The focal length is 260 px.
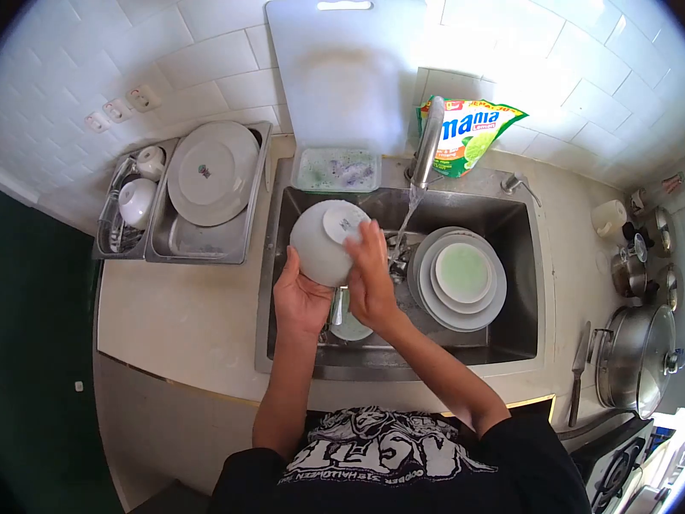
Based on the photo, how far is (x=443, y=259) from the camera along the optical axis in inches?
22.12

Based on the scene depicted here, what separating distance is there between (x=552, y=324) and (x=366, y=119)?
1.910ft

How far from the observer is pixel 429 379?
34.3 centimetres

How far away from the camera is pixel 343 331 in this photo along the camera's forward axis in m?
0.623

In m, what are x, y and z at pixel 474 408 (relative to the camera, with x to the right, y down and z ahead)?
(0.185, 0.212, 0.292)

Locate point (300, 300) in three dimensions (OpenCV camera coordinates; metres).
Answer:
(-0.055, 0.057, 0.339)

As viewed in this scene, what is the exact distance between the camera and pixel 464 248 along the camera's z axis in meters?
0.565

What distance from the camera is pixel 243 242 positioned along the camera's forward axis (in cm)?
44.3

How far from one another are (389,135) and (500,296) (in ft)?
1.465

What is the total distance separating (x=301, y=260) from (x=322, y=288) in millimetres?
47

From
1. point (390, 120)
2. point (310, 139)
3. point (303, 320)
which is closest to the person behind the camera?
point (303, 320)

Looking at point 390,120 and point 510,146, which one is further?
point 510,146

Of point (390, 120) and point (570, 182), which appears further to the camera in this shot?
point (570, 182)

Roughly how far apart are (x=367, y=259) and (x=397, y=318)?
4.16 inches

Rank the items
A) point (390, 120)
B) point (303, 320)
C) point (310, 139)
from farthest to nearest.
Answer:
point (310, 139) > point (390, 120) > point (303, 320)

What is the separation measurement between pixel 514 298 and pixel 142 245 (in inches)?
34.79

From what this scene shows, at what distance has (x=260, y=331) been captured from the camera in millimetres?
467

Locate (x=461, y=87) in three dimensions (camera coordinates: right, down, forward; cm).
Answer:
(21.9, -31.8, 38.1)

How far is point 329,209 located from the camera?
1.068 ft

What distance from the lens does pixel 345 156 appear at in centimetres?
51.7

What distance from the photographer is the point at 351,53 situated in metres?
0.324

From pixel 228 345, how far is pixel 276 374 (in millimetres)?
180
